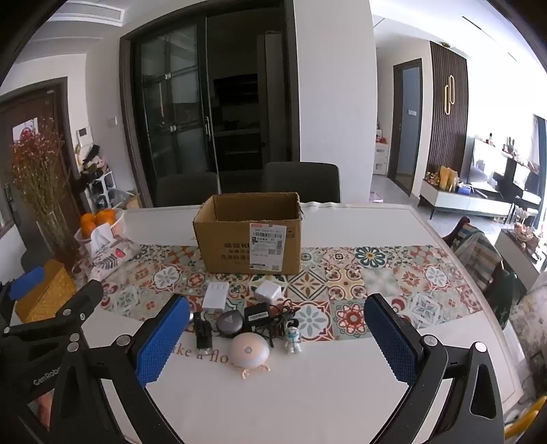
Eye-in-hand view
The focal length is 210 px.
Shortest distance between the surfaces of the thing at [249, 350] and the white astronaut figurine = 3.1 cm
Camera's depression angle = 30 deg
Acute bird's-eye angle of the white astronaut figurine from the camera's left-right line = 88 deg
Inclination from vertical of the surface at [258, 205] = 3 deg
